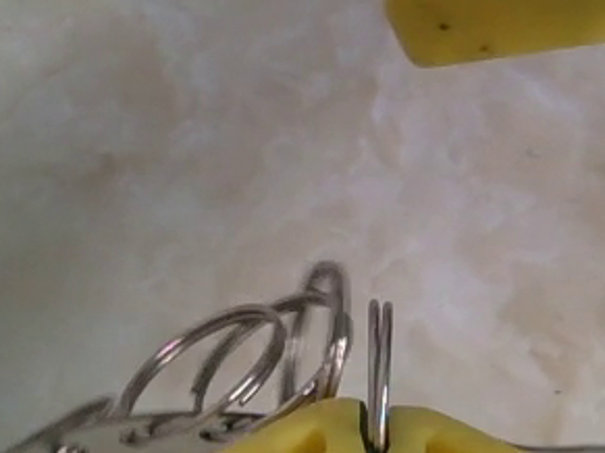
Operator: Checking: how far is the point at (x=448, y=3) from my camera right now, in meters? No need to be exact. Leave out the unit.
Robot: 0.14
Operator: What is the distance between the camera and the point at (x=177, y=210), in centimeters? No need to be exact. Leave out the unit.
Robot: 32
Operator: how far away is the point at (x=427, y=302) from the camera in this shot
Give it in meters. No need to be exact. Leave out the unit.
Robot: 0.31
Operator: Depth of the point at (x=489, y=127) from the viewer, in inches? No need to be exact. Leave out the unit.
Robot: 14
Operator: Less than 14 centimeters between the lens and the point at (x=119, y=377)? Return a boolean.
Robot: false
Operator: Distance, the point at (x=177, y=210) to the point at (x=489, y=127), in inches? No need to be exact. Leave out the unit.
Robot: 6
